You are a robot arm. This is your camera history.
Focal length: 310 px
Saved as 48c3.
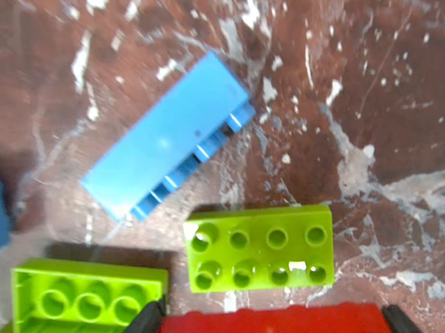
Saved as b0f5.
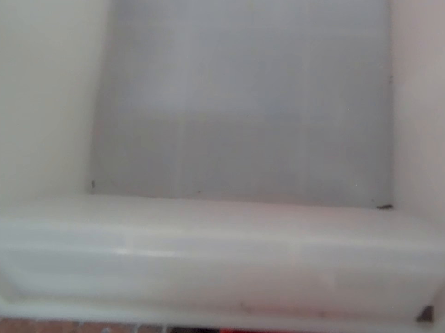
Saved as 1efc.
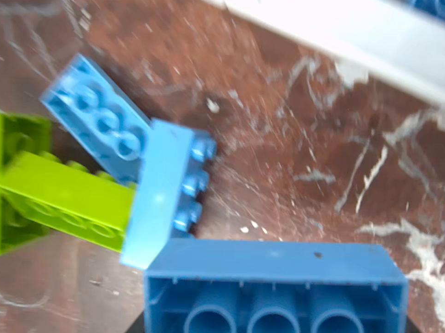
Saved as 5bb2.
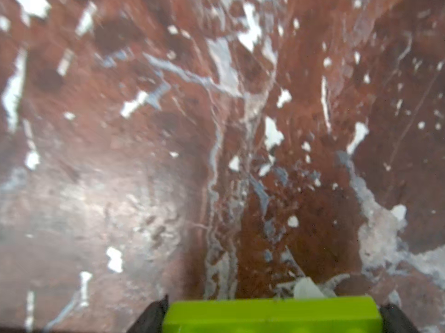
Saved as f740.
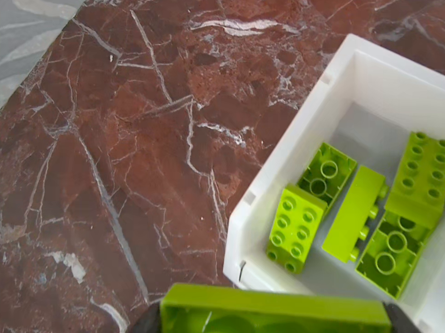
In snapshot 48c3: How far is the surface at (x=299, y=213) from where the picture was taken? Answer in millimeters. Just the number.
130
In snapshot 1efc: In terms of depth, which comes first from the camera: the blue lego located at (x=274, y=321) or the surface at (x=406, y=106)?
blue lego located at (x=274, y=321)
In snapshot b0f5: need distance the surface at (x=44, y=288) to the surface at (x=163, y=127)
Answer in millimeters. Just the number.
53
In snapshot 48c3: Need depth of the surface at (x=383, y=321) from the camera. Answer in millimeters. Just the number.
78
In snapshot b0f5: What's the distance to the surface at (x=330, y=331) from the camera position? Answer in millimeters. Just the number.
68
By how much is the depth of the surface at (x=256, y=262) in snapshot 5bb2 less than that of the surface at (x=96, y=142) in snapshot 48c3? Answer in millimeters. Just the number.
38
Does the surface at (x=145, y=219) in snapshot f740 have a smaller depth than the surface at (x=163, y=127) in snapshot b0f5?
nope
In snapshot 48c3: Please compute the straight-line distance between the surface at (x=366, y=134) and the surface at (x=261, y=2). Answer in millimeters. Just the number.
69
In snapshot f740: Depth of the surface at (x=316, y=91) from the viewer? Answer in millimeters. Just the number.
196
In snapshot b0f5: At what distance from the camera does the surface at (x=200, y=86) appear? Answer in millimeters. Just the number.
107
